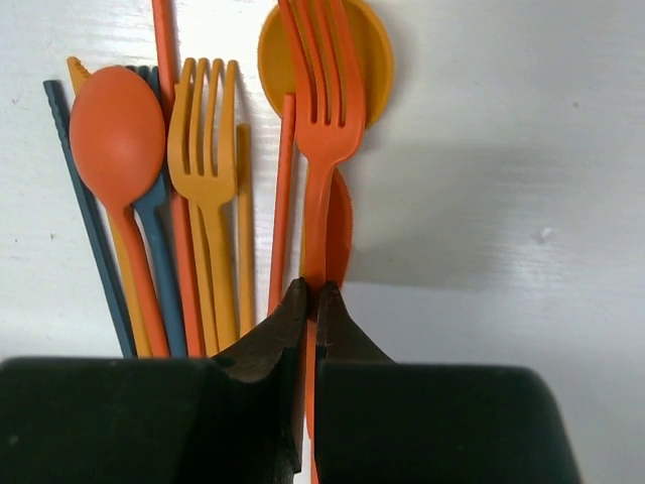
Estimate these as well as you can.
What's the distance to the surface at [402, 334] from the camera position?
It's roughly 16.4 cm from the lens.
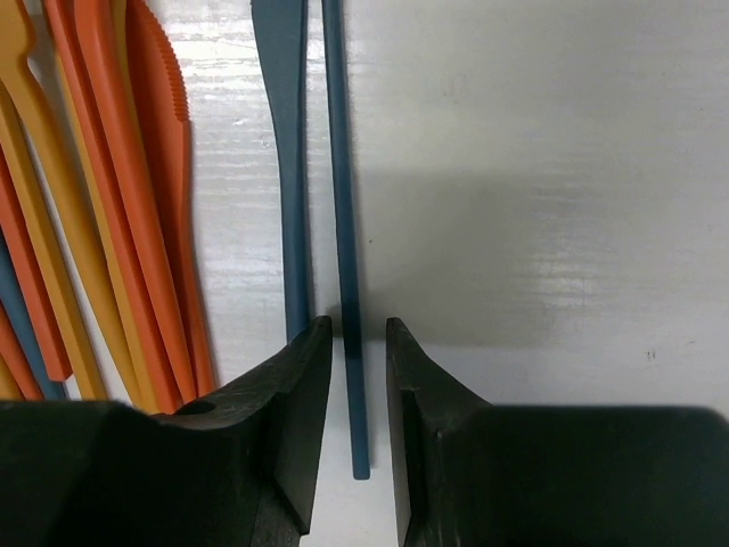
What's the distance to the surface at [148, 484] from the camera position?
It's roughly 4.1 cm from the lens.
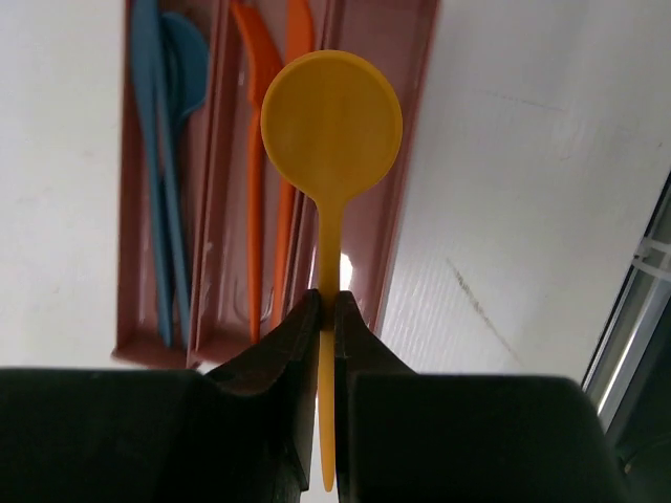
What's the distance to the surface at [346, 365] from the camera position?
It's roughly 8.2 cm from the lens.
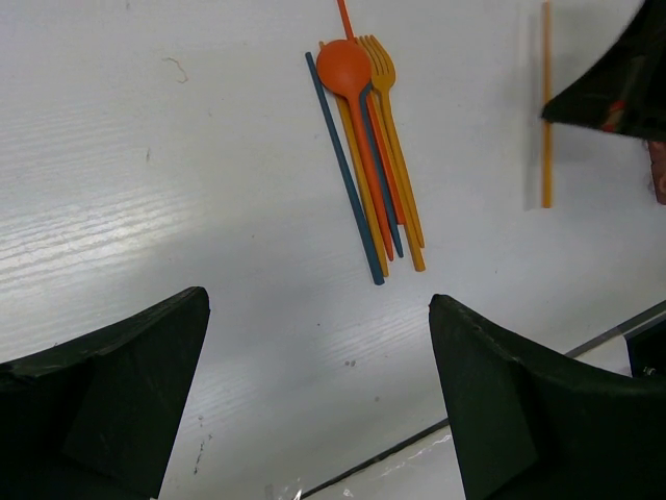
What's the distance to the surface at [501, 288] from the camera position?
It's roughly 38.2 cm from the lens.
